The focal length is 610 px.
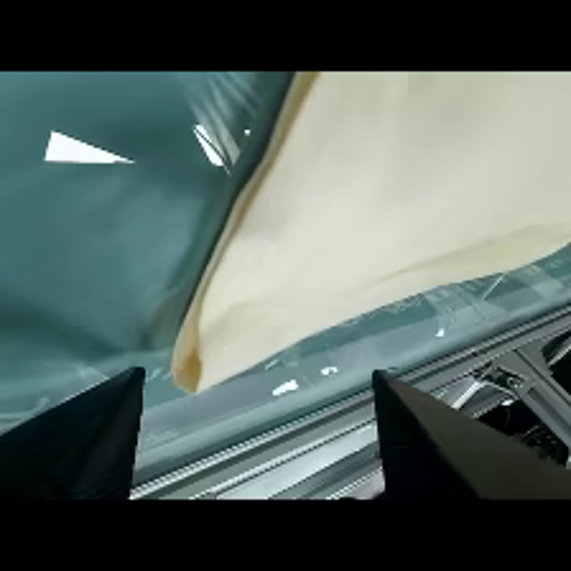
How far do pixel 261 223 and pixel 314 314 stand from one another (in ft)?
0.24

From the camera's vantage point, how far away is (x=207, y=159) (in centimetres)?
14.3

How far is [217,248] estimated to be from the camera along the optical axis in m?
0.17

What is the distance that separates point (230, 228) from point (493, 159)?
0.378 ft

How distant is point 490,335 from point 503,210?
0.623 ft

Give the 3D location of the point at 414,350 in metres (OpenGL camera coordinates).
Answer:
(0.086, -0.032, -0.356)

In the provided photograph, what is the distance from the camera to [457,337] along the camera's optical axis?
391mm

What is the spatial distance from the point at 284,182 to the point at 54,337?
0.07m

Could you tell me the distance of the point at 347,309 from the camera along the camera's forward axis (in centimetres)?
25.1

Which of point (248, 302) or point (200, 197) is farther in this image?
point (248, 302)

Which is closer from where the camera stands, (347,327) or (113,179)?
(113,179)

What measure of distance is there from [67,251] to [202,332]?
66mm

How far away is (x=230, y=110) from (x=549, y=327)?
44.8 cm

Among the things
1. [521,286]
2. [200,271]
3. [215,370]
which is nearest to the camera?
[200,271]

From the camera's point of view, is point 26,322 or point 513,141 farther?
point 513,141

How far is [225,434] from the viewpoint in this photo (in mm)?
280

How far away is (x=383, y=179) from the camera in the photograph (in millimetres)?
190

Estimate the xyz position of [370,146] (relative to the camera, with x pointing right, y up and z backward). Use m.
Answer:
(0.030, 0.042, -0.173)

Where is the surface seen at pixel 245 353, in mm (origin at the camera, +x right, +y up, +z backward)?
(-7, -21, -225)

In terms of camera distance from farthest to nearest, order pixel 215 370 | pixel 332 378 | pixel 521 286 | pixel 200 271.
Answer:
pixel 521 286 > pixel 332 378 > pixel 215 370 > pixel 200 271

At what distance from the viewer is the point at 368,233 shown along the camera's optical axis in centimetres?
21.0

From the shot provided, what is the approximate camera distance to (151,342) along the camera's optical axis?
18.5 centimetres

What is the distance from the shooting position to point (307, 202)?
176 millimetres
